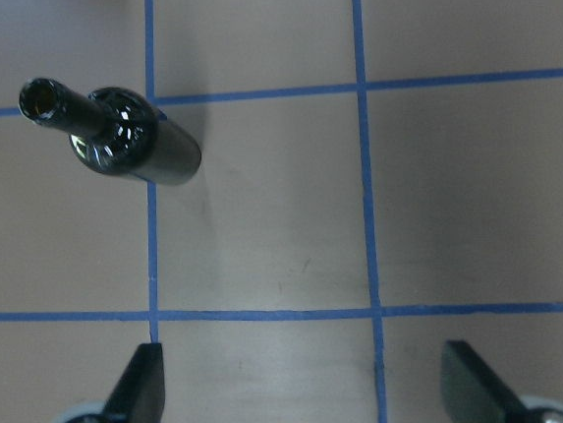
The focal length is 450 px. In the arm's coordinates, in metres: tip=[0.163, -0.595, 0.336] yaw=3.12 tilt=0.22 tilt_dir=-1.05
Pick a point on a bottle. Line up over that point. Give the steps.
Bottle: pixel (120, 135)
Going straight down, the gripper lands at: (311, 266)
Gap right in the image ≈ -0.137 m
Gap up in the image ≈ 0.113 m
Image right, in the arm's axes = (cos(yaw), sin(yaw)) = (cos(3.12), sin(3.12)) = (-1.000, 0.022)
Image up, in the arm's axes = (-sin(yaw), cos(yaw)) = (-0.022, -1.000)
Move = gap right × image right + gap up × image up = -0.137 × (-1.000, 0.022) + 0.113 × (-0.022, -1.000) = (0.135, -0.116) m
Target = tip + move = (0.163, -0.595) + (0.135, -0.116) = (0.298, -0.711) m
Distance to move = √(0.135² + (-0.116)²) = 0.178 m
Lined up before the move (within 0.02 m)? 0.178 ≥ 0.02, so no
